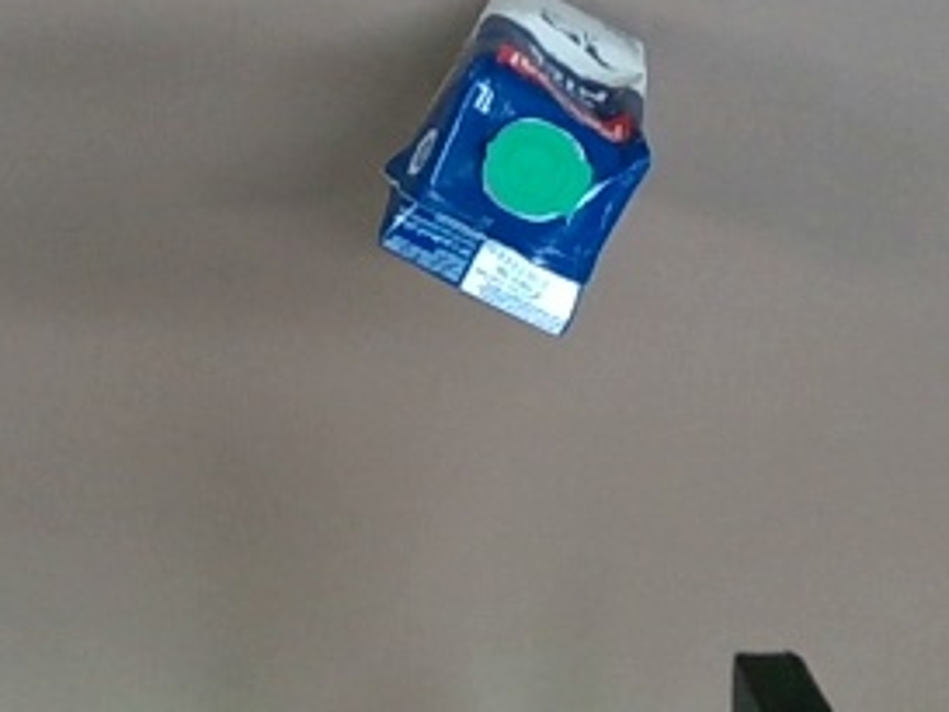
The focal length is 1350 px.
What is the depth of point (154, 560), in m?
0.724
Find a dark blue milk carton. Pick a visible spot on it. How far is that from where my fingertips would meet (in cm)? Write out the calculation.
Where the fingertips would meet: pixel (336, 678), depth ≈ 16.4 cm
Dark blue milk carton: pixel (523, 168), depth ≈ 44.5 cm
Forward = object depth - fingertip depth = 44.5 - 16.4 = 28.1 cm
Right of the fingertips ≈ 4.3 cm
Down from the fingertips ≈ -6.7 cm
Total distance = √(forward² + right² + down²) = √(28.1² + 4.3² + (-6.7)²) = 29.2 cm
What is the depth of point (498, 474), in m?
0.696
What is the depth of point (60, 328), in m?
0.691
